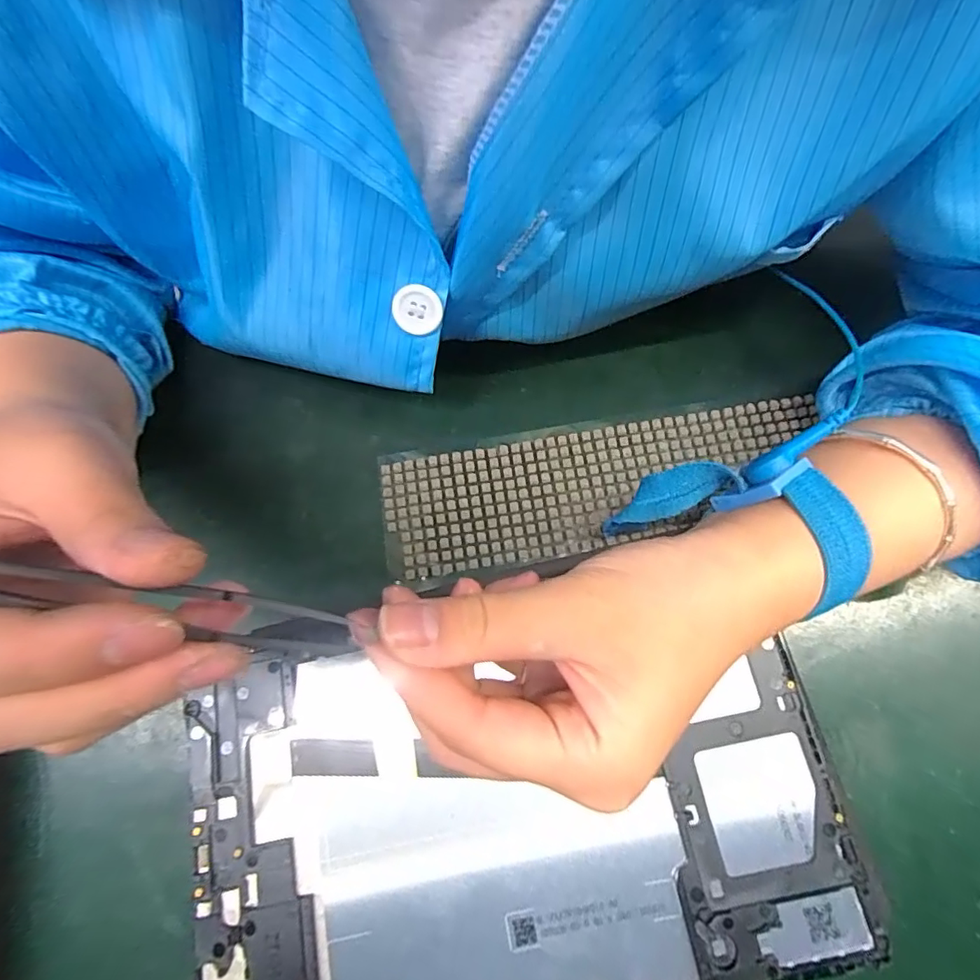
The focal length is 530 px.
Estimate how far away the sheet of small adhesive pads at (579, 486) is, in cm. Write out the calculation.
Endpoints: (379, 495), (812, 423)
Physical size ~ 21.2 cm
Size in pixels = sqrt((812 - 379)**2 + (495 - 423)**2) = 439 px
Distance from the camera = focal length * physical size / size in pixels = 530 * 21.2 / 439 = 25.6 cm
